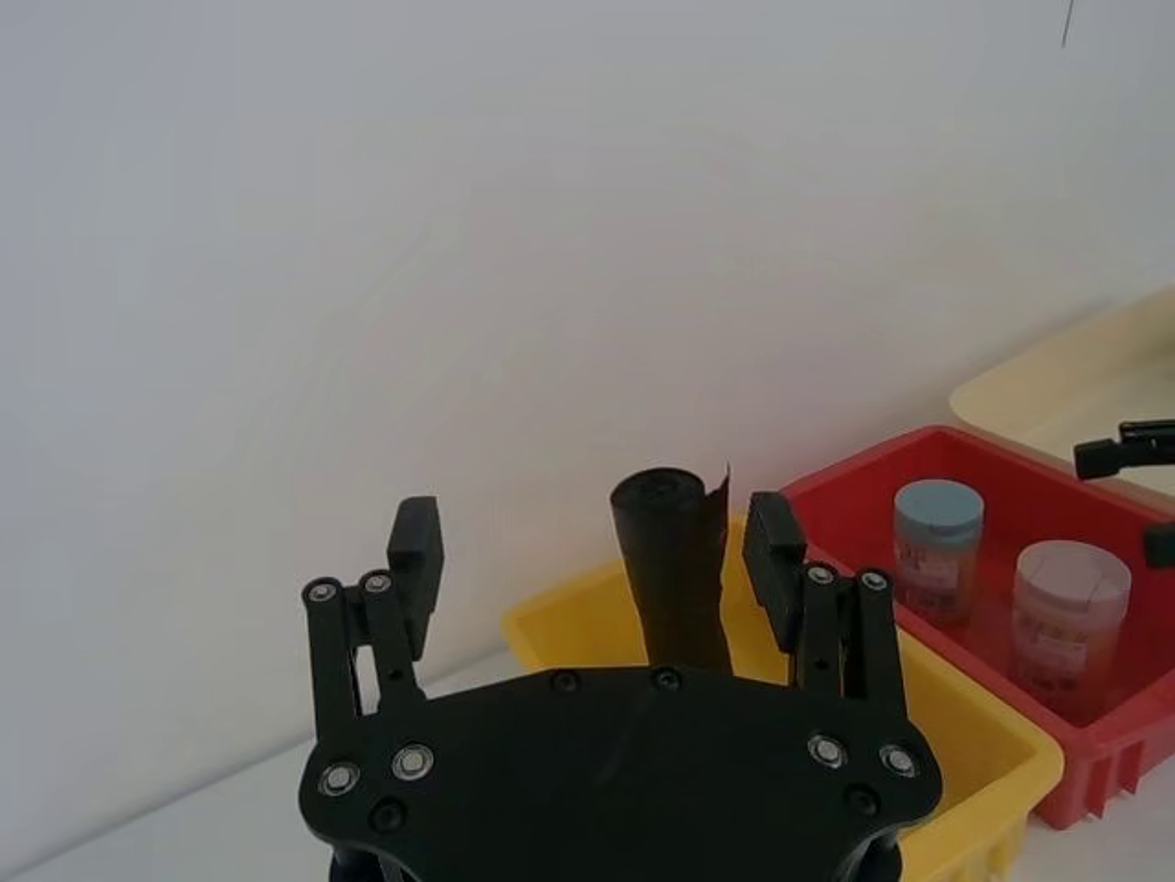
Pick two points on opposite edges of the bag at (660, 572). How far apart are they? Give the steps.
Physical span ~ 4.4 cm
Endpoints: (626, 573), (721, 571)
Span in the image = sqrt((721 - 626)**2 + (573 - 571)**2) = 95 px
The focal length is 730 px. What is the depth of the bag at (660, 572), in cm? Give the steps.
Depth = focal length * physical span / span in the image = 730 * 4.4 / 95 = 33.8 cm
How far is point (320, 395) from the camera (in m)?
0.37
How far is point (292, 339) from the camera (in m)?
0.35
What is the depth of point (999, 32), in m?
0.51
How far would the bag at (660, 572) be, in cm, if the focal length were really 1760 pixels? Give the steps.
Depth = focal length * physical span / span in the image = 1760 * 4.4 / 95 = 81.5 cm
